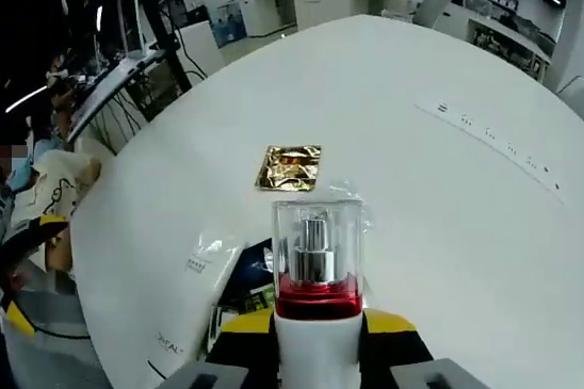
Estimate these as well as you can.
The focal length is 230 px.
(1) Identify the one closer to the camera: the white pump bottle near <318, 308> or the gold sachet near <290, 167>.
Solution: The closer one is the white pump bottle.
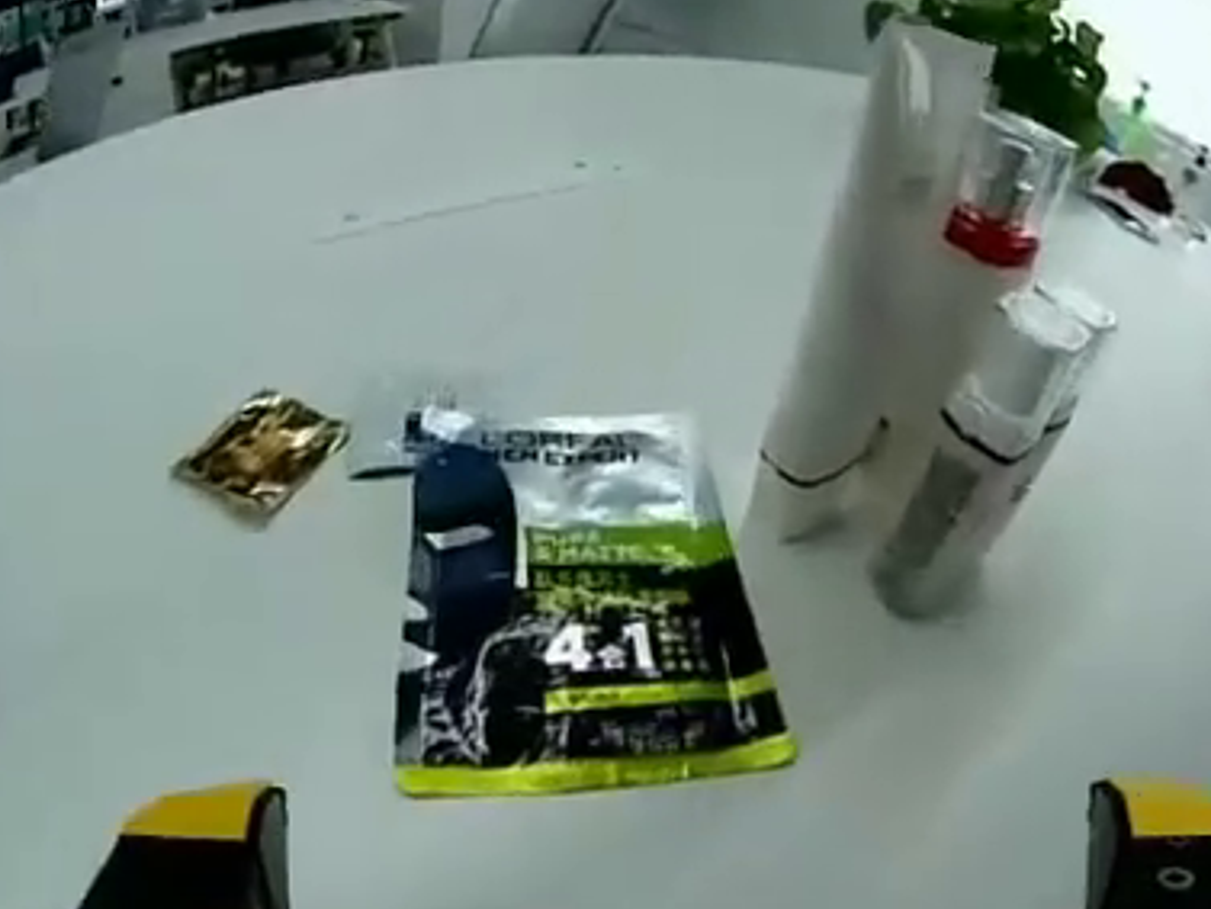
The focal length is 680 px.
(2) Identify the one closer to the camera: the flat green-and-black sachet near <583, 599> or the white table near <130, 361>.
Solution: The closer one is the flat green-and-black sachet.
